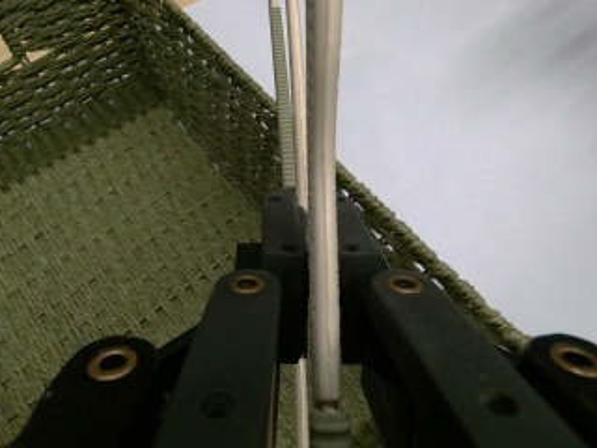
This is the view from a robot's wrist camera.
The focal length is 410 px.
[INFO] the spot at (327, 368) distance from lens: 74 mm.
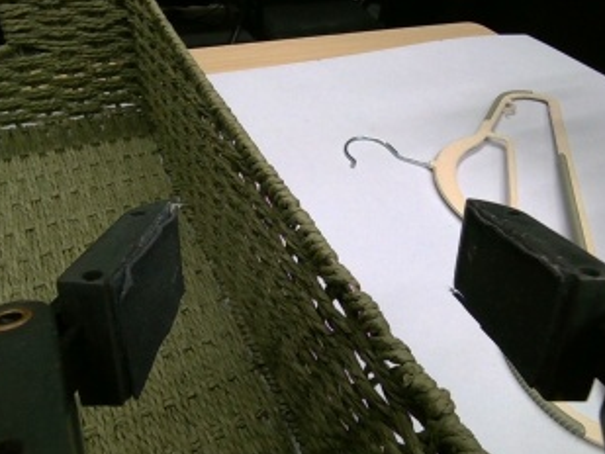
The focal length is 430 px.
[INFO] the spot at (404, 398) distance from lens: 121 mm.
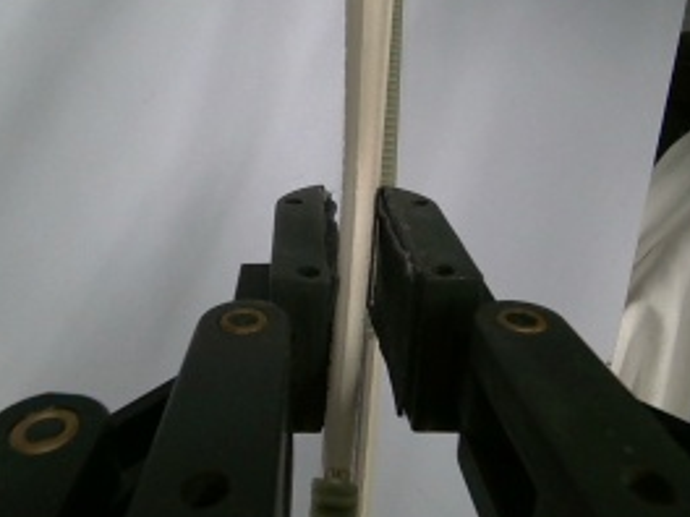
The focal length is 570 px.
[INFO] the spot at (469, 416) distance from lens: 78 mm.
